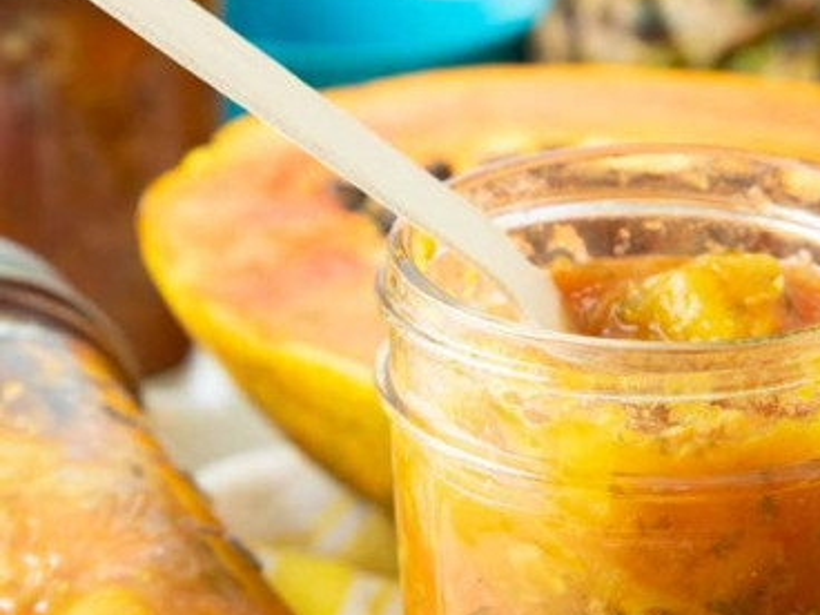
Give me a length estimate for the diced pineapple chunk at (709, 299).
2.1 centimetres
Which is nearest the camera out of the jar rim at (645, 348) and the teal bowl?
the jar rim
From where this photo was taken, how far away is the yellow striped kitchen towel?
53.8 centimetres
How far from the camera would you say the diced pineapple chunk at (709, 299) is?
42.4 centimetres
